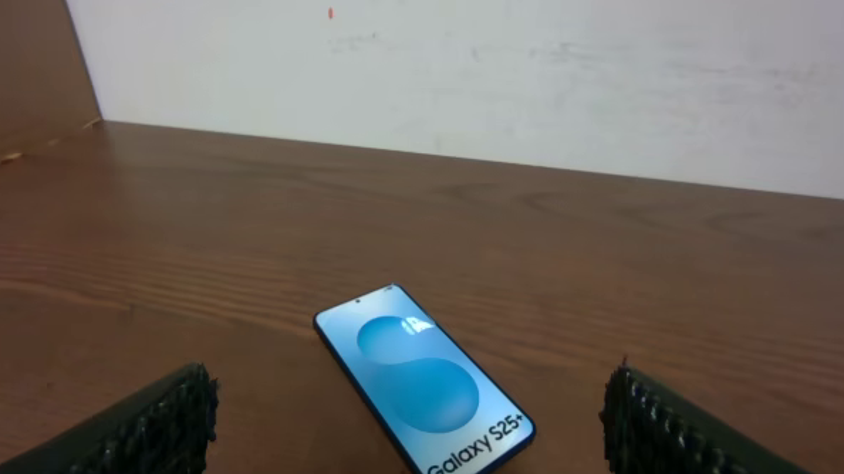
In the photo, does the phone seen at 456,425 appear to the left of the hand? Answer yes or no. no
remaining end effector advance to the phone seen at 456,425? Looking down the gripper's axis, the fingertips are behind the phone seen at 456,425 by 120 mm.
